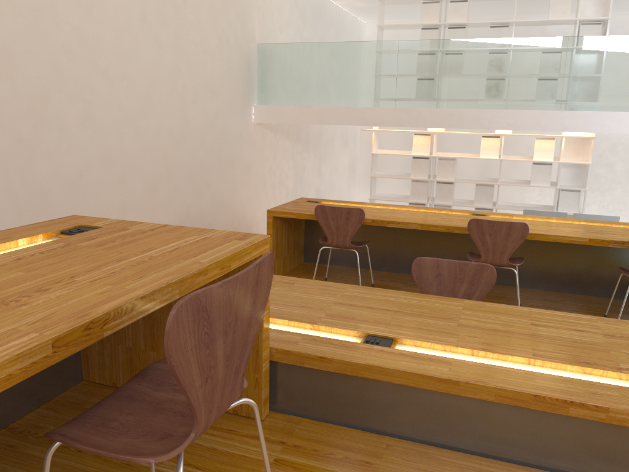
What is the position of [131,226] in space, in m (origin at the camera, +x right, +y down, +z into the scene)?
(-0.59, -0.03, 1.75)

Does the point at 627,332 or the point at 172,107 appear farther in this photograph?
the point at 172,107

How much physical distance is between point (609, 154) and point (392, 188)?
429 centimetres

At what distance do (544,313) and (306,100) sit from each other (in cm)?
524

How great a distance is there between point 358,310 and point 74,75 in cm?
324

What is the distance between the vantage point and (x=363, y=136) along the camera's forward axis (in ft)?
39.5

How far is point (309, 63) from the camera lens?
678 cm

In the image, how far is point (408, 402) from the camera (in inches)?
65.6

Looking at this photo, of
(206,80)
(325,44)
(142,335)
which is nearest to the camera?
(142,335)

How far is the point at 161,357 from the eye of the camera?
73.0 inches

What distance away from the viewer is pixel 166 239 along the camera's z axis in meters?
1.58

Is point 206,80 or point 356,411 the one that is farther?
point 206,80

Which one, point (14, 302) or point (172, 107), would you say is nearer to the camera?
point (14, 302)

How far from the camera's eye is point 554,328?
2.00 meters

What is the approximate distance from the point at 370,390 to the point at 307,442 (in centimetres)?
25

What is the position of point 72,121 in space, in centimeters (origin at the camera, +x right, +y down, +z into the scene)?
(-186, -88, 419)

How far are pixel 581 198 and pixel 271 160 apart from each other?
13.9ft

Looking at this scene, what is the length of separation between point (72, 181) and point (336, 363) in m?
3.31

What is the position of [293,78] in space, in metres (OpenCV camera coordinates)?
(-0.27, -1.99, 6.89)

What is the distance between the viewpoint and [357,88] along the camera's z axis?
6.64 meters

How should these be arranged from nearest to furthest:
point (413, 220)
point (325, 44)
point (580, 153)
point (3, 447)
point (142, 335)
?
point (3, 447), point (142, 335), point (413, 220), point (325, 44), point (580, 153)

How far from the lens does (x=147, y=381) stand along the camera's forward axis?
1.24 m

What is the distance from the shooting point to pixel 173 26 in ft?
17.3
